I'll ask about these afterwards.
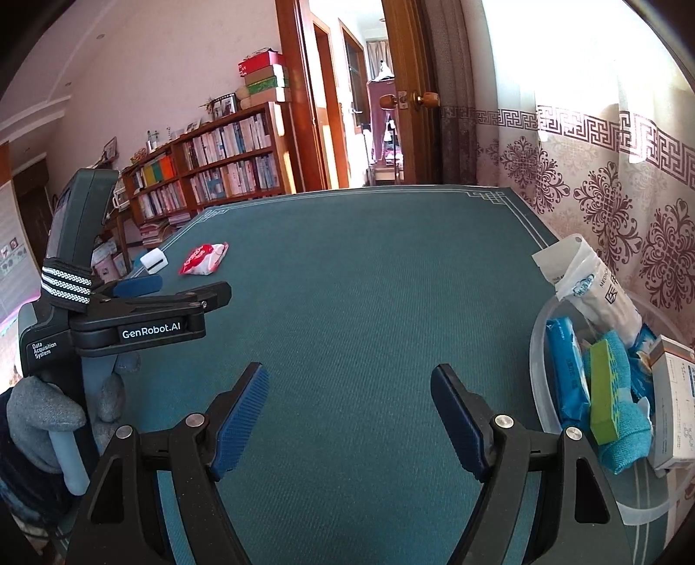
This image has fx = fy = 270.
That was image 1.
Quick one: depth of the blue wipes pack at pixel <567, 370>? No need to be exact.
11 cm
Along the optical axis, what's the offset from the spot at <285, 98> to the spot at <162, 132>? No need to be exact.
27 cm
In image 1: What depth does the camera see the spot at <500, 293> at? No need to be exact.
24 cm
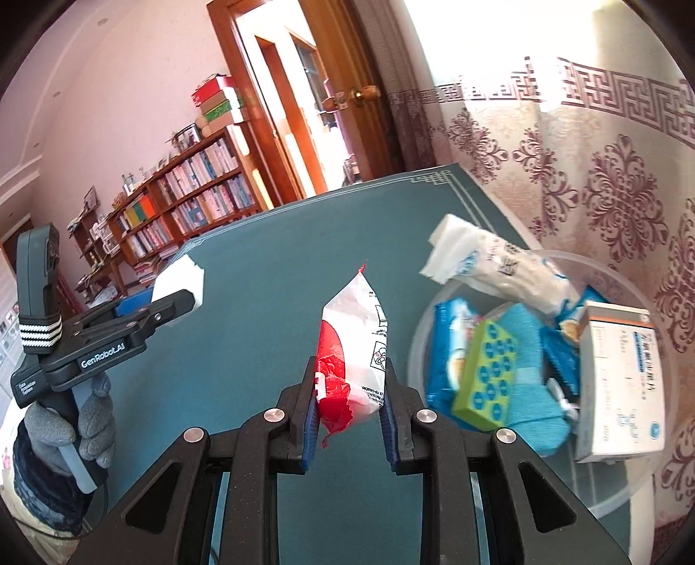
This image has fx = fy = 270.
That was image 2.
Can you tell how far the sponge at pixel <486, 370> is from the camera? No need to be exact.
13 cm
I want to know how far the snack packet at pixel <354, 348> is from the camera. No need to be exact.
10 cm
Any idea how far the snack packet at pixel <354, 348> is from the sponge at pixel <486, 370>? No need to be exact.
8 cm
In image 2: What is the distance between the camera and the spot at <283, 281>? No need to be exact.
36 cm
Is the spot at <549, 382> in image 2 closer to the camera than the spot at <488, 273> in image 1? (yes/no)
yes
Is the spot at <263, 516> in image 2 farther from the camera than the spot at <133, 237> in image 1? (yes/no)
no
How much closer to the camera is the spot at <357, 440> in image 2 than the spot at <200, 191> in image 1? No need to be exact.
138 cm
